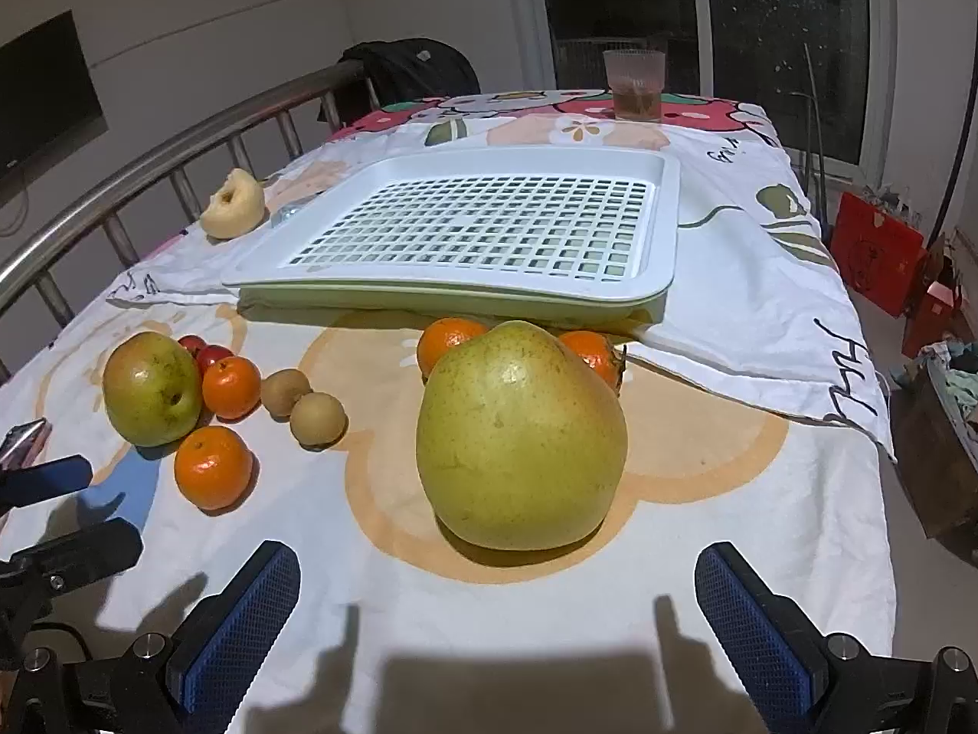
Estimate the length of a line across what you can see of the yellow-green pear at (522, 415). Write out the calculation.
Physical size ≈ 7.2 cm
Edge pixels: (517, 551), (526, 322)
Apparent size = sqrt((526 - 517)^2 + (551 - 322)^2) = 229 px
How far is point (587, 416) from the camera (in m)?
0.137
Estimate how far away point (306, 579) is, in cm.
17.0
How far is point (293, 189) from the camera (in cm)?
52.4
